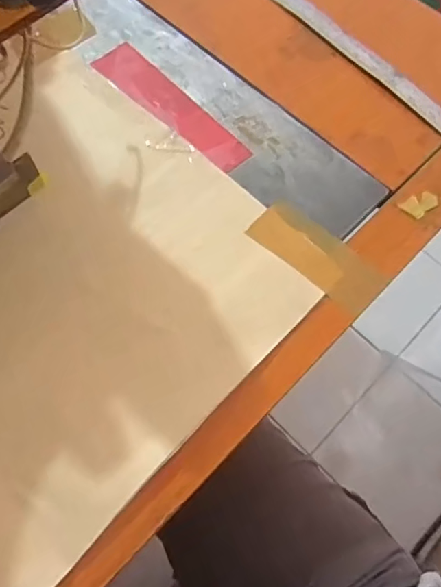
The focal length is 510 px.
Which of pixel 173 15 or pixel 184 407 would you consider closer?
pixel 184 407

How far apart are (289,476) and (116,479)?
216 mm

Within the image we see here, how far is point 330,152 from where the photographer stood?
46.8 centimetres

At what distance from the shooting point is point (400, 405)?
3.957 feet

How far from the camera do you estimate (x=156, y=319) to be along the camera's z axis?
0.40 meters

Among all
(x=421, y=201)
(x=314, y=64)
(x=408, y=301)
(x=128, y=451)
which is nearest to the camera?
(x=128, y=451)

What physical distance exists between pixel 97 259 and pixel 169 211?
7.3cm

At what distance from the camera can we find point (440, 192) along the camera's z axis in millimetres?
463

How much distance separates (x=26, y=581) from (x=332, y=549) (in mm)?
289

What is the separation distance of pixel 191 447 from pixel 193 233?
170 millimetres

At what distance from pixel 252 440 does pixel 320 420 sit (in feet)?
2.37

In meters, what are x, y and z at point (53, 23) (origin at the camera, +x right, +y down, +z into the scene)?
(-0.174, -0.281, 0.517)

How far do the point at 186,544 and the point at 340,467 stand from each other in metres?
0.75

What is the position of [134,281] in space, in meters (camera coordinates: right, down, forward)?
(-0.069, -0.010, 0.408)

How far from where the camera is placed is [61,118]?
463 millimetres

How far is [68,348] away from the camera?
386 millimetres

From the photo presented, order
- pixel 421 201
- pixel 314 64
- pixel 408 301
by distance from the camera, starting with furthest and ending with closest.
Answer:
1. pixel 408 301
2. pixel 314 64
3. pixel 421 201

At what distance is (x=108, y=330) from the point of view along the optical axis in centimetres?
39.0

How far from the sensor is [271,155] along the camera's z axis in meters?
0.47

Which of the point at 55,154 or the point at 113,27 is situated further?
the point at 113,27

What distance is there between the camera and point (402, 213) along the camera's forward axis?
450 mm

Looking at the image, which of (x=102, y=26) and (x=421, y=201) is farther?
(x=102, y=26)

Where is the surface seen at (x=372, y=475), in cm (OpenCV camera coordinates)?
(34.3, 41.2, 119.7)
